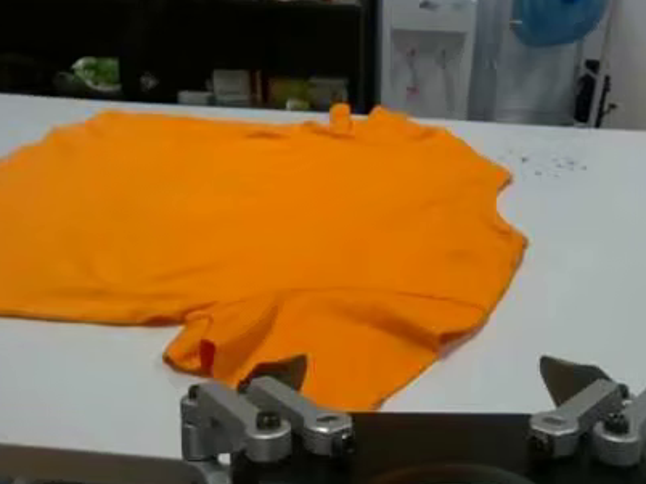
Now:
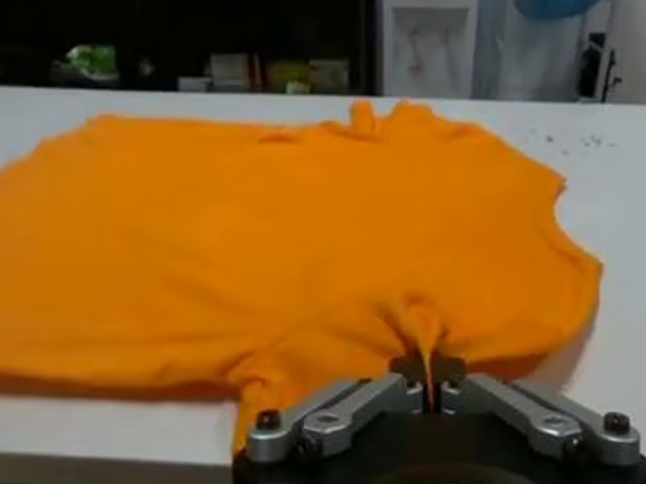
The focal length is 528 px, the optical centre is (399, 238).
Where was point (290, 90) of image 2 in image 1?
[289, 106]
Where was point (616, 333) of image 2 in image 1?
[564, 346]
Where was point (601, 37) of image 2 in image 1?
[596, 64]
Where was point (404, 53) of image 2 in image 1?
[401, 74]
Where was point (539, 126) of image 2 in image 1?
[518, 147]
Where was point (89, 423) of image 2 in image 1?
[41, 415]
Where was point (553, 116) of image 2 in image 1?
[533, 138]
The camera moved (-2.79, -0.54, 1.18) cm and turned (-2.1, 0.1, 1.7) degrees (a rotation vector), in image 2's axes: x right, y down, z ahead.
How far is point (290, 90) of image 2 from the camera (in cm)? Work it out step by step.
In image 1: (289, 106)
Lens distortion: small
Corrected for the turn = (289, 106) rotated by (2.1, -0.1, -1.7) degrees = (283, 89)
Parallax in x = 283 − 290 = -7 px, too small to triangulate
Estimated depth ≈ 187.3 cm
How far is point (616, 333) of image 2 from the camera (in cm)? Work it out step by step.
In image 1: (564, 346)
Lens distortion: small
Corrected for the turn = (564, 346) rotated by (2.1, -0.1, -1.7) degrees = (565, 321)
Parallax in x = 565 − 616 = -51 px
Pixels from centre = 565 − 399 = 166 px
Depth = (focal length × move right − pixels from centre × move ahead) ÷ parallax = (528 × (-2.79) − 166 × 1.18) ÷ (-51) = (-1473.12 − 195.88) ÷ (-51) = -1669 ÷ (-51) = 32.7 cm
